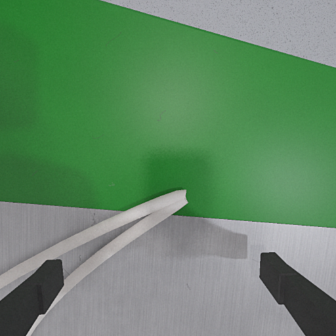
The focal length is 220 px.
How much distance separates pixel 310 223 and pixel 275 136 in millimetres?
53

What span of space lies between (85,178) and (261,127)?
101 millimetres

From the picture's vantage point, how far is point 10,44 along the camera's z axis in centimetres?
12.1

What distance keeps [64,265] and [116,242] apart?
1.49 inches

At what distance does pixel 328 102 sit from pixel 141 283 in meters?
0.144

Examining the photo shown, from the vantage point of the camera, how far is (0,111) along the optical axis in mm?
125

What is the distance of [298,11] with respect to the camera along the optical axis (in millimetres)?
770

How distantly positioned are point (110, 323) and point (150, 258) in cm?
4.9

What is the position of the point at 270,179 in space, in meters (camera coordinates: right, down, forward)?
(0.057, 0.006, 0.124)

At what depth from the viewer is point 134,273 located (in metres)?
0.131

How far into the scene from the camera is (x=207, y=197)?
0.414ft

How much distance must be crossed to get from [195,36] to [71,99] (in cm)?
7.4

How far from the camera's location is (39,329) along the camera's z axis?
5.39 inches

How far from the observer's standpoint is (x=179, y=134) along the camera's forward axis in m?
0.123

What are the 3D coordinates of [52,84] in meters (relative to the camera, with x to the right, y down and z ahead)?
(-0.063, -0.045, 0.123)

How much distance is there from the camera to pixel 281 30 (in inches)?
30.63

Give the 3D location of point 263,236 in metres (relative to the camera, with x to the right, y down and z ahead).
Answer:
(0.054, 0.039, 0.127)

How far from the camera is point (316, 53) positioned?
0.781 metres
